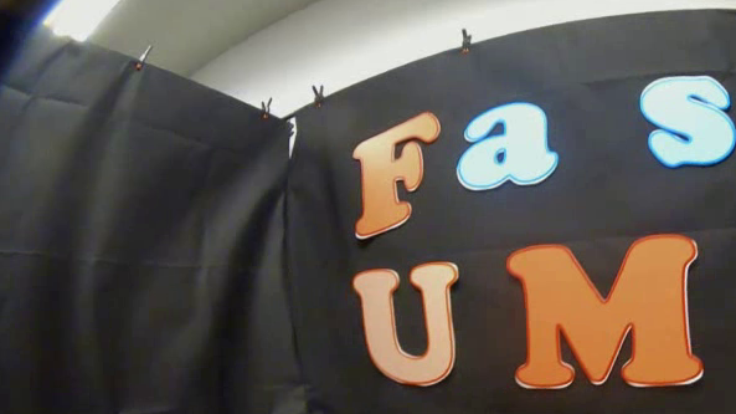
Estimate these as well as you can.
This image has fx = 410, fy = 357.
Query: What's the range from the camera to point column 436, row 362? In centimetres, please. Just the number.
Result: 85.0
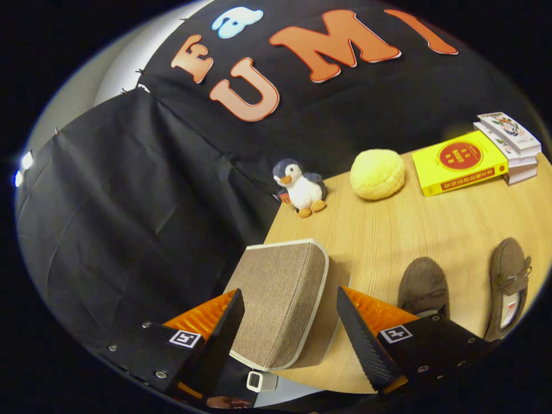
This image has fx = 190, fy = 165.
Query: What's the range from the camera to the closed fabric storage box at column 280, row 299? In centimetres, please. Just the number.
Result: 25.2
